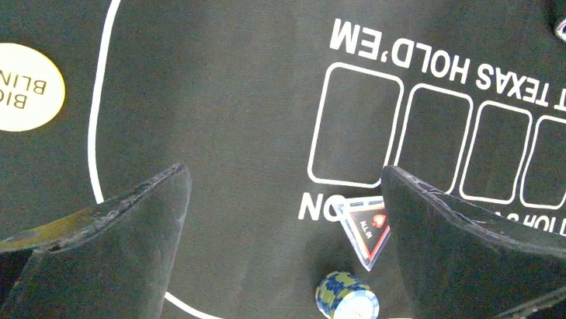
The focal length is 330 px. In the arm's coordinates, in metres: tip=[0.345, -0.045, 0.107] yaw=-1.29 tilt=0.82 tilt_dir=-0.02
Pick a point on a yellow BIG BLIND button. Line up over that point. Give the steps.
Yellow BIG BLIND button: at (9, 86)
Where the gripper would land: (243, 143)
Error right in the picture ~ -0.137 m
Error up in the picture ~ 0.040 m
Picture right, in the arm's axes = (cos(yaw), sin(yaw)) = (cos(-1.29), sin(-1.29)) = (0.277, -0.961)
Picture up, in the arm's axes = (-sin(yaw), cos(yaw)) = (0.961, 0.277)
Move = error right * picture right + error up * picture up = -0.137 * (0.277, -0.961) + 0.040 * (0.961, 0.277) = (0.000, 0.143) m
Goal = tip + move = (0.345, -0.045) + (0.000, 0.143) = (0.345, 0.098) m
Distance to move = sqrt(0.000**2 + 0.143**2) = 0.143 m
Lined up before the move (within 0.02 m)? 0.143 >= 0.02, so no
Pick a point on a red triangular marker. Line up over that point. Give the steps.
Red triangular marker: at (368, 229)
Where the gripper would land: (243, 143)
Error right in the picture ~ 0.101 m
Error up in the picture ~ -0.076 m
Picture right, in the arm's axes = (cos(yaw), sin(yaw)) = (cos(-1.29), sin(-1.29)) = (0.277, -0.961)
Picture up, in the arm's axes = (-sin(yaw), cos(yaw)) = (0.961, 0.277)
Move = error right * picture right + error up * picture up = 0.101 * (0.277, -0.961) + (-0.076) * (0.961, 0.277) = (-0.045, -0.118) m
Goal = tip + move = (0.345, -0.045) + (-0.045, -0.118) = (0.300, -0.163) m
Distance to move = sqrt((-0.045)**2 + (-0.118)**2) = 0.126 m
Lined up before the move (within 0.02 m)? 0.126 >= 0.02, so no
